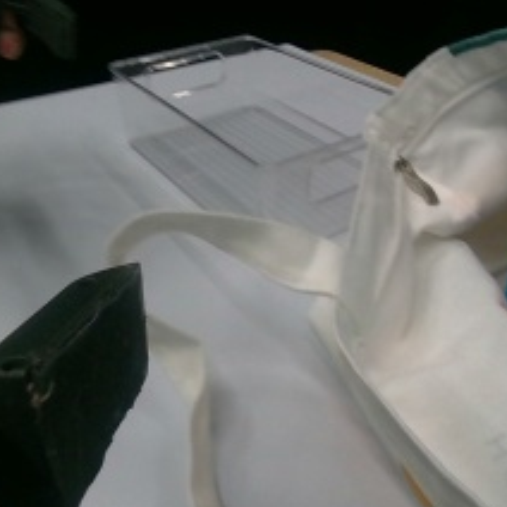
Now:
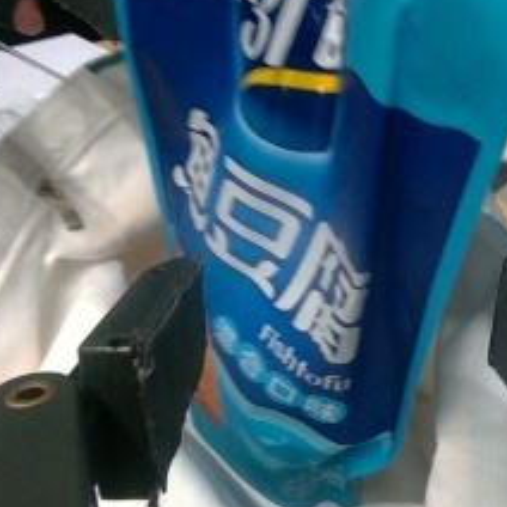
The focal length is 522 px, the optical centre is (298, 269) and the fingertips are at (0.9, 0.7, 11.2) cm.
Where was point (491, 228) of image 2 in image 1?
out of view
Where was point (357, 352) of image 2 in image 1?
out of view
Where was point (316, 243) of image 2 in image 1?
out of view
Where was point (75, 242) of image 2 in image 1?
[436, 217]
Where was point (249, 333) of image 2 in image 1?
out of view
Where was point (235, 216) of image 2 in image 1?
out of view
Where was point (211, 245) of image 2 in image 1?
out of view
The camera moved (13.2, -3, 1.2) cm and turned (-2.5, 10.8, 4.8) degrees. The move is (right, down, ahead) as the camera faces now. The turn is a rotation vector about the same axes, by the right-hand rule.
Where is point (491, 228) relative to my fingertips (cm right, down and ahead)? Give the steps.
In image 1: out of view, so can't triangulate
Depth ≈ 14.9 cm
Right of the camera = (x - centre x) · depth / focal length = (491 - 298) · 14.9 / 522 = 5.5 cm
Down from the camera = (y - centre y) · depth / focal length = (228 - 269) · 14.9 / 522 = -1.2 cm
Offset = (right, down, depth) - fingertips = (5.5, -1.2, 14.9) - (0.9, 0.7, 11.2) = (4.6, -1.9, 3.7) cm
Between the fingers? no
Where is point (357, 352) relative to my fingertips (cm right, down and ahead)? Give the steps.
In image 1: out of view, so can't triangulate
Depth ≈ 14.8 cm
Right of the camera = (x - centre x) · depth / focal length = (357 - 298) · 14.8 / 522 = 1.7 cm
Down from the camera = (y - centre y) · depth / focal length = (352 - 269) · 14.8 / 522 = 2.4 cm
Offset = (right, down, depth) - fingertips = (1.7, 2.4, 14.8) - (0.9, 0.7, 11.2) = (0.8, 1.7, 3.6) cm
Between the fingers? no
